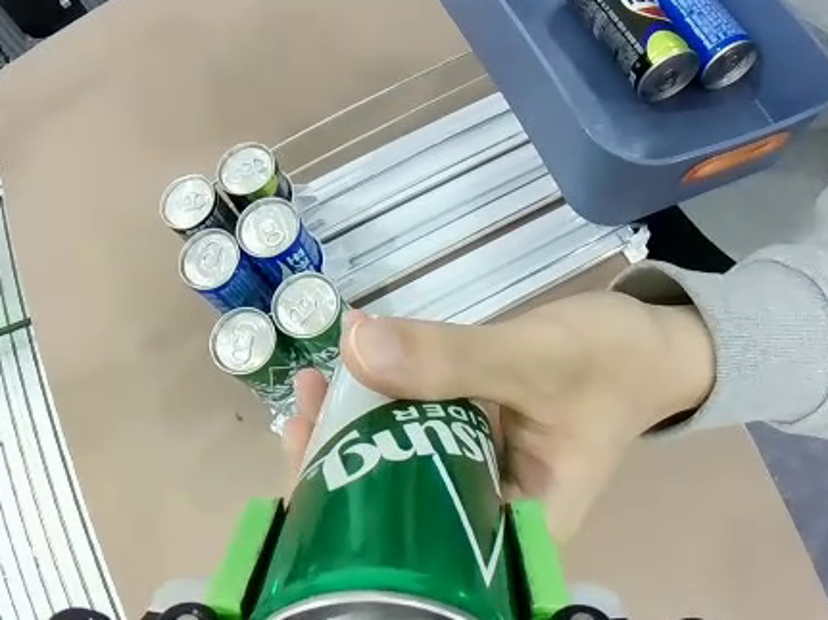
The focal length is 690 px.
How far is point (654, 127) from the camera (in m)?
0.425
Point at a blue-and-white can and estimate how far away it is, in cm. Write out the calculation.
Position in the image: (279, 246)
Opposite edges: (252, 260), (303, 225)
Apparent size = √((303 - 252)² + (260 - 225)²) = 62 px
True size ≈ 4.7 cm
Depth = focal length · true size / apparent size = 690 · 4.7 / 62 = 52.3 cm
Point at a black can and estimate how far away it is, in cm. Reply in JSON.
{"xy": [617, 6], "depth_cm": 40.8}
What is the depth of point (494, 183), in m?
0.657
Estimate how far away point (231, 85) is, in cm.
74.8
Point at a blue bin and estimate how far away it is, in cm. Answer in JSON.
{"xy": [625, 156], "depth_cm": 33.0}
